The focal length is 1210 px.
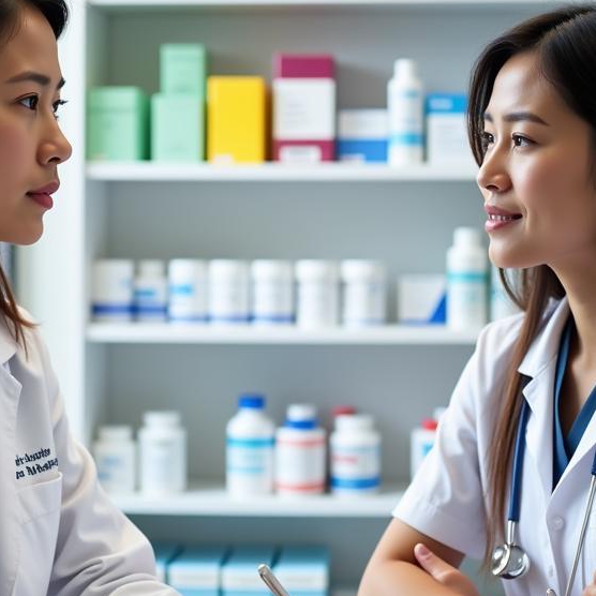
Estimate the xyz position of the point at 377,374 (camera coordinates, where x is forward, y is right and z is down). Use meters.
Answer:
(2.78, 0.18, 0.18)

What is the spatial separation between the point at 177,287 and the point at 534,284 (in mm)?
1136

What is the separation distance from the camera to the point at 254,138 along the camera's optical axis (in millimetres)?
2576

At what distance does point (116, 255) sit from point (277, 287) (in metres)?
0.47

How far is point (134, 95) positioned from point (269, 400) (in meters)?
0.75

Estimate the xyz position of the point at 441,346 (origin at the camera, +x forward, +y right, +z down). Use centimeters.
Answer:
(276, 33, 11)

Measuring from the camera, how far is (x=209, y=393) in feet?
9.19

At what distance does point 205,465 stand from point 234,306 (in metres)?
0.44

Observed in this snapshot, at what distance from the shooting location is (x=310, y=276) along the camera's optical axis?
2.56 metres

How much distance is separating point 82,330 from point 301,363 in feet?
1.72

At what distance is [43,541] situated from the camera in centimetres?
136

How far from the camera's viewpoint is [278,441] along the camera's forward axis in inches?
102

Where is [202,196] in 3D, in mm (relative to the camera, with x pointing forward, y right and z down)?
(2788, -222, -233)

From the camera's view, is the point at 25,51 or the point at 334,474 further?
the point at 334,474

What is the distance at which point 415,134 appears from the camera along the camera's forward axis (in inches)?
100

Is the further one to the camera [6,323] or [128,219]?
[128,219]

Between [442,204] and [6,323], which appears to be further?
[442,204]

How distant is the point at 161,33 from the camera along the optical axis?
279 centimetres

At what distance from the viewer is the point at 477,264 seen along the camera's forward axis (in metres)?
2.54

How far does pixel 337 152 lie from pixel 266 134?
0.54ft

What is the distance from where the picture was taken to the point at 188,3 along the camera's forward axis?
2.59 meters
